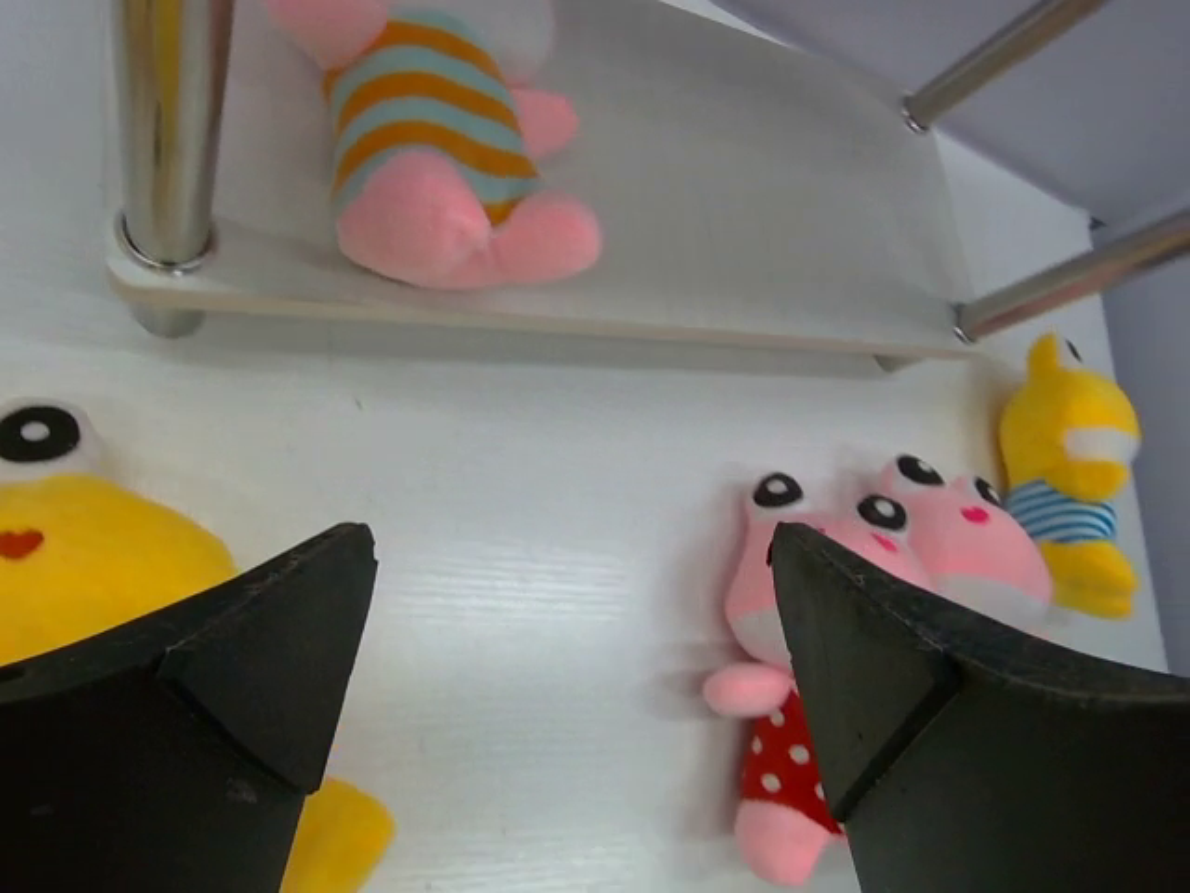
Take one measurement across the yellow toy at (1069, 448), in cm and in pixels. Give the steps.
True span ≈ 19.6 cm
Edge pixels: (1065, 604), (1072, 344)
Span in pixels = √((1072 - 1065)² + (604 - 344)²) = 260 px
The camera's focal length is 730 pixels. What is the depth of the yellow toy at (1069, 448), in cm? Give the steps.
Distance = focal length · true span / span in pixels = 730 · 19.6 / 260 = 55.0 cm
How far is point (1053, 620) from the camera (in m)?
0.570
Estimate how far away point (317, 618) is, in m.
0.120
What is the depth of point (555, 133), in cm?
29.9
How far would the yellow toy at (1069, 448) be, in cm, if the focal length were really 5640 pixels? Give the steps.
Distance = focal length · true span / span in pixels = 5640 · 19.6 / 260 = 425.2 cm
